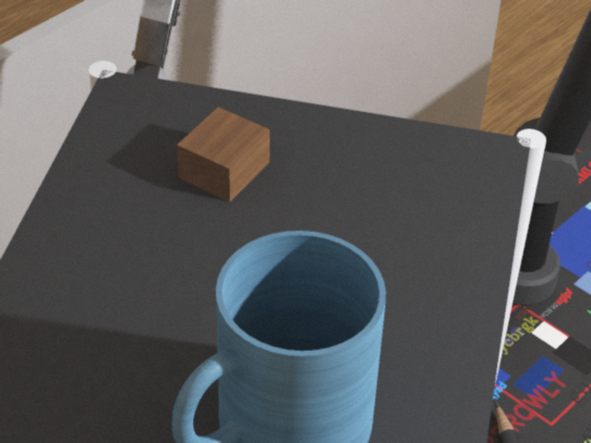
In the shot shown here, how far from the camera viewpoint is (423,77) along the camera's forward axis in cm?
202.7

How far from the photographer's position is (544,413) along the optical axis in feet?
4.055

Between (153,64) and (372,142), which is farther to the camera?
(153,64)

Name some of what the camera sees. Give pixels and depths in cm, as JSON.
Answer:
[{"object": "block", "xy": [223, 153], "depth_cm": 80.5}]

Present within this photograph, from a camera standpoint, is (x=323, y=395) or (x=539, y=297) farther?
(x=539, y=297)

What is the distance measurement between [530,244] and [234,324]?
0.725 metres

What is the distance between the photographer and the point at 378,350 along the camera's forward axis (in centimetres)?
63.8

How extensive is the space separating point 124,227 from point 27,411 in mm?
144

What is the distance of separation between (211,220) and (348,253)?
0.170m

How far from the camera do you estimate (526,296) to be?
132.0 centimetres

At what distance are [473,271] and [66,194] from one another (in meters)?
0.253

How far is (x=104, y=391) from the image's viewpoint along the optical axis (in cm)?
70.7

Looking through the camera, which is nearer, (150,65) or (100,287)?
(100,287)

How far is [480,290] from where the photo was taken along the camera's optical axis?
767mm

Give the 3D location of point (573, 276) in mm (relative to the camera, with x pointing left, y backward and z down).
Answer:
(-287, -1363, 57)

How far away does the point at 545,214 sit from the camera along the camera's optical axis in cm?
126.2

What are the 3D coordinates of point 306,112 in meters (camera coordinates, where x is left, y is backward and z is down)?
(-0.007, -0.878, -0.073)

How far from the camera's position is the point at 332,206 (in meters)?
0.814
